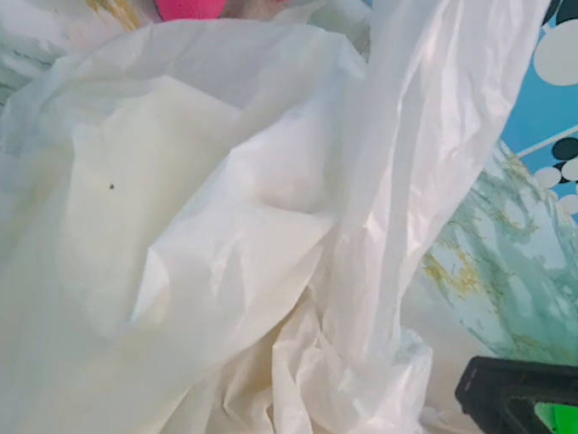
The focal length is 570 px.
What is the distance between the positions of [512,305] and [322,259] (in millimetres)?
347

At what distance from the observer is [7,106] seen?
224mm

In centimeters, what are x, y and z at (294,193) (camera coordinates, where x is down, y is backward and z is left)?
(-0.5, -14.9, -0.1)

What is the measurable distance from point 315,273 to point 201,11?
19.6 cm

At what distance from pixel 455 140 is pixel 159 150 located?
0.237ft

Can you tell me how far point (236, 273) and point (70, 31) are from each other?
19.2 centimetres

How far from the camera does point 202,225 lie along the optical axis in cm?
12.9

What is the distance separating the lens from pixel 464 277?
0.421 meters

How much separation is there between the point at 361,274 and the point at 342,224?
0.013 meters

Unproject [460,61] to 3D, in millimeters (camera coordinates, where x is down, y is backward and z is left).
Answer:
(-30, -135, -36)

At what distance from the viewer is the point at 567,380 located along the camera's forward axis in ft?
0.573

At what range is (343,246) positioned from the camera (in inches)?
5.70

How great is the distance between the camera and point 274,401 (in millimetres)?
137

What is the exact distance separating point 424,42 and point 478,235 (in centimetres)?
35.3

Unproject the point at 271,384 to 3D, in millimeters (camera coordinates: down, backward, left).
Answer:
(40, -142, 5)

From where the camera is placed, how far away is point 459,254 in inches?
16.94

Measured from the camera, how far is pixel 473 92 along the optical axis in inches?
5.43

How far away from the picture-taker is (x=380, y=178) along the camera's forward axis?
5.50 inches
